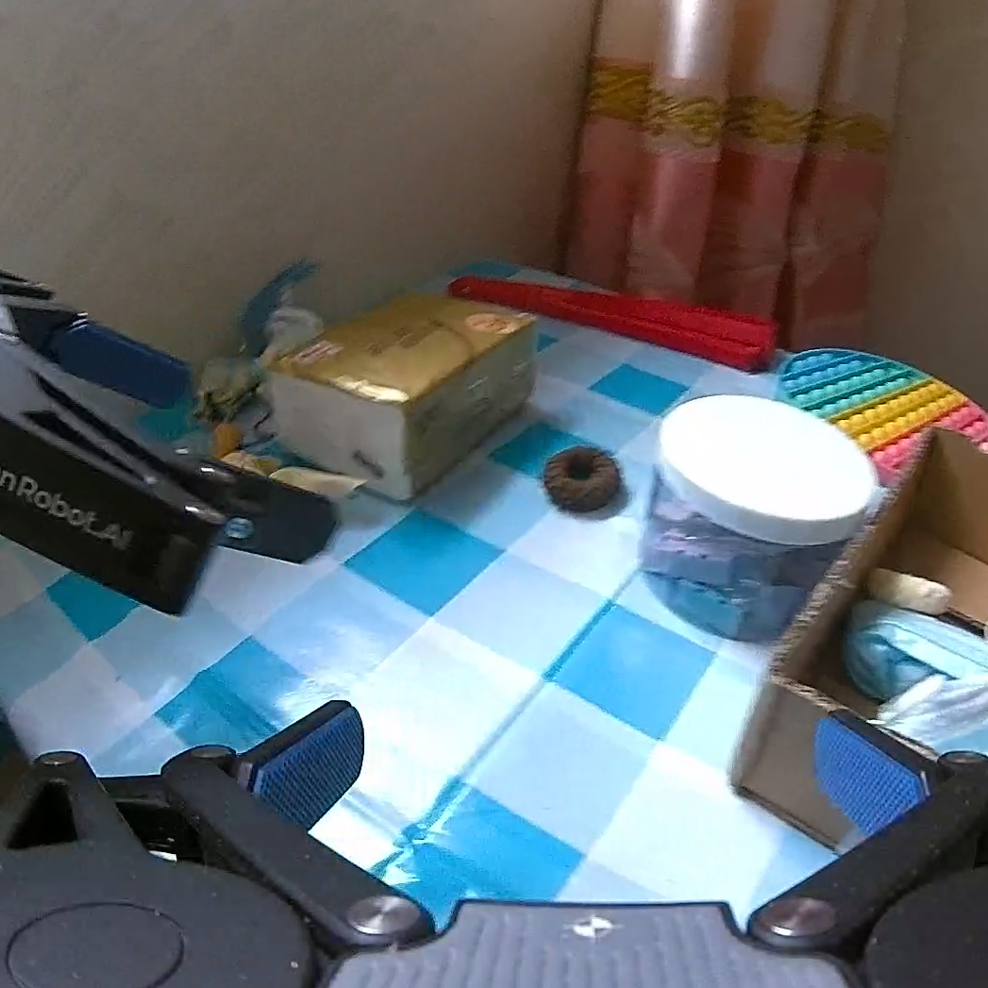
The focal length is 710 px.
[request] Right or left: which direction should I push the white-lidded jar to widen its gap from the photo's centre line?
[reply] right
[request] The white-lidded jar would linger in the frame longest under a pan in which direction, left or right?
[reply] right
